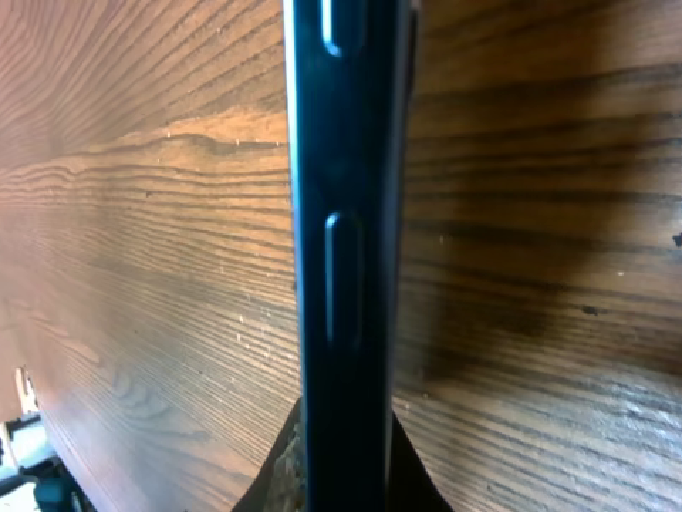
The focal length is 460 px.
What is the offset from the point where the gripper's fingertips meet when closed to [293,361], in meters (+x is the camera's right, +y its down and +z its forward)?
(-0.022, 0.007, 0.085)

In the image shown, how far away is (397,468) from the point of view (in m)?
0.065

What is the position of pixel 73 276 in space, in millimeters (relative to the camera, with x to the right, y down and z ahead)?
(-228, 18, 400)

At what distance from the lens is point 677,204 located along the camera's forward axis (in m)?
0.079

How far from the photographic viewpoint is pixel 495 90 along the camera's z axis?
0.320ft

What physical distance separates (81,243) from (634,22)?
0.372 meters

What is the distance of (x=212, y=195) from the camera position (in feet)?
0.639

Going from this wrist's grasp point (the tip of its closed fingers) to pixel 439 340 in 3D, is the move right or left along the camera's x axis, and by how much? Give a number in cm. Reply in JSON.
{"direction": "right", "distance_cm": 2.4}

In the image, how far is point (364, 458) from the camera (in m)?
0.061

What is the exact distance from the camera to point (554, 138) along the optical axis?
9.1 centimetres

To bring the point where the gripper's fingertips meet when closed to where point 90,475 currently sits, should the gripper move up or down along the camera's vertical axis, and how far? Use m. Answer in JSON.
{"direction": "down", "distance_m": 0.241}

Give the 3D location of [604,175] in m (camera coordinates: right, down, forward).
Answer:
(0.051, -0.015, 0.086)

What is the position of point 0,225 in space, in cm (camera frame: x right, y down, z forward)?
(-44.7, -4.0, 61.8)

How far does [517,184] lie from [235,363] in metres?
0.161

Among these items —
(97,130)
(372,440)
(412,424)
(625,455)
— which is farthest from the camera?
(97,130)

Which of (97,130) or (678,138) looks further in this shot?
(97,130)

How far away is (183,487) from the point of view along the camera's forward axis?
1.046ft

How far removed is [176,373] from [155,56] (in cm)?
17.3

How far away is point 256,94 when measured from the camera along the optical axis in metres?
0.157

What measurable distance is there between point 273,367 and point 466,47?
0.465 ft

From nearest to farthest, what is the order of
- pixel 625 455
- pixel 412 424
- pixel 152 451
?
pixel 625 455 < pixel 412 424 < pixel 152 451

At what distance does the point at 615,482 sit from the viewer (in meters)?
0.099

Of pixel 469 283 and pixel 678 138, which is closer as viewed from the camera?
pixel 678 138

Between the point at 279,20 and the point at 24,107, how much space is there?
342 mm

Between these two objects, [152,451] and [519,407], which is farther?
[152,451]

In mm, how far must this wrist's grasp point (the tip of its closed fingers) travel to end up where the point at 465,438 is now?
47
